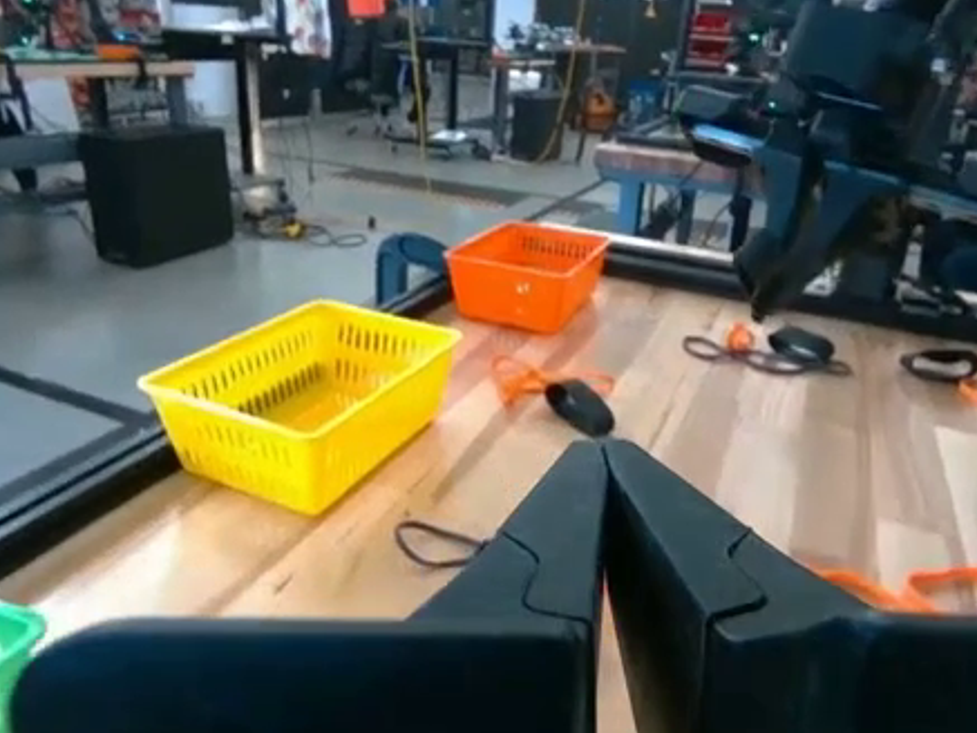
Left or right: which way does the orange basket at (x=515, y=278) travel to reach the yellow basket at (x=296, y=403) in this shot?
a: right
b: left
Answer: b
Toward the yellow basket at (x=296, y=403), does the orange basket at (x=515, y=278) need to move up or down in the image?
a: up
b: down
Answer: b
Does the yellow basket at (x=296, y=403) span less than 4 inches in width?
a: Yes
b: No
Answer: b
